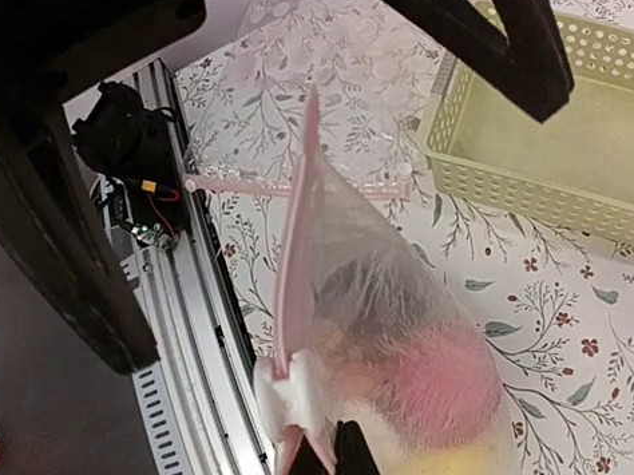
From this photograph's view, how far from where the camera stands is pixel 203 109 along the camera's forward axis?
57.0 centimetres

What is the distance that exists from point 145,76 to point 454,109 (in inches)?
18.36

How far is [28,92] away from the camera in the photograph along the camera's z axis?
86mm

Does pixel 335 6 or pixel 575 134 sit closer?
pixel 575 134

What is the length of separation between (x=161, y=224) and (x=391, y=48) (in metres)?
0.345

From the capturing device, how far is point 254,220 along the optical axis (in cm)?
48.1

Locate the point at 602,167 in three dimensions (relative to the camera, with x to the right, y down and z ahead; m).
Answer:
(0.286, -0.065, 0.391)

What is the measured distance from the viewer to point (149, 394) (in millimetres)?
435

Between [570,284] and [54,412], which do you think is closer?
[570,284]

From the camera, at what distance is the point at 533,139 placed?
1.387 ft

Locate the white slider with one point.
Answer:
(292,395)

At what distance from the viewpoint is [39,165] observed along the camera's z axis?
0.081m

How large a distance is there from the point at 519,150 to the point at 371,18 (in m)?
0.275

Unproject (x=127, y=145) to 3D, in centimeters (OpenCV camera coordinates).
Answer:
(-19.7, -9.3, 44.0)

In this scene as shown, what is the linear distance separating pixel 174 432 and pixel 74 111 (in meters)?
0.333

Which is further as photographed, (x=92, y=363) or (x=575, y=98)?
(x=92, y=363)

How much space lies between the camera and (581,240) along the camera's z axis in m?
0.375

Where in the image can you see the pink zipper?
(298,234)

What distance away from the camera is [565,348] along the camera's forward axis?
346 millimetres
